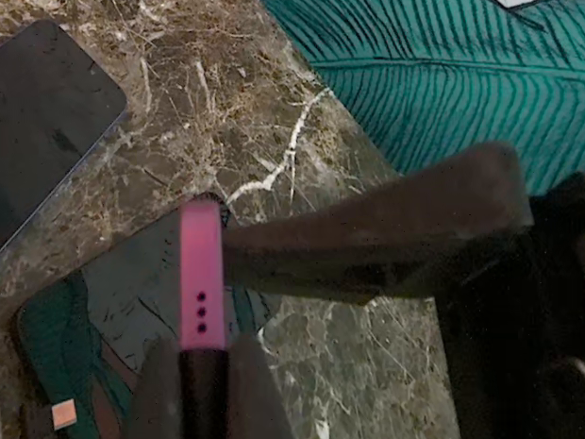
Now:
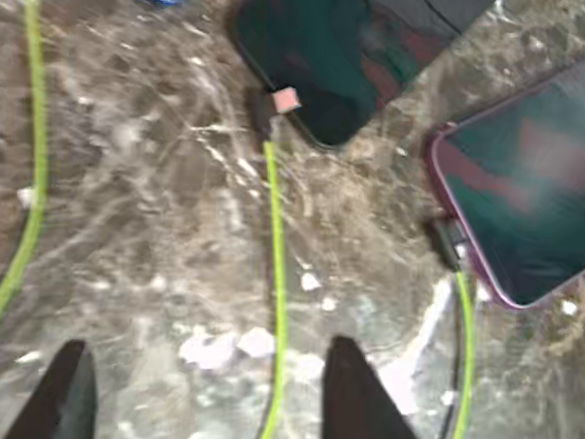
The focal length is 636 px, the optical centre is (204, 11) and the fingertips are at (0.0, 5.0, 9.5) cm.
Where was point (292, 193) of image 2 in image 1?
out of view
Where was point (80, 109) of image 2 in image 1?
out of view
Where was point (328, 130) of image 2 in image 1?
out of view
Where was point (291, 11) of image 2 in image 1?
[80, 314]
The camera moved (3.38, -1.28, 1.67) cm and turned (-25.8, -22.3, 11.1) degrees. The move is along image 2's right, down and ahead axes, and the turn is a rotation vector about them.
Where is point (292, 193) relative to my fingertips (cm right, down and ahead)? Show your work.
Same point in image 1: out of view, so can't triangulate
Depth ≈ 25.8 cm
Right of the camera ≈ 3.6 cm
Down from the camera ≈ 6.9 cm
From the fingertips = (right, down, depth) - fingertips = (3.6, 6.9, 25.8) - (0.0, 5.0, 9.5) = (3.6, 1.9, 16.3) cm
Between the fingers? no
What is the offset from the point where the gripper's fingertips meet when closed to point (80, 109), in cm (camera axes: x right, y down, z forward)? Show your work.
Same point in image 1: out of view, so can't triangulate
Depth ≈ 25.1 cm
Right of the camera ≈ -4.9 cm
Down from the camera ≈ 3.6 cm
From the fingertips = (right, down, depth) - fingertips = (-4.9, 3.6, 25.1) - (0.0, 5.0, 9.5) = (-4.9, -1.4, 15.6) cm
Between the fingers? no
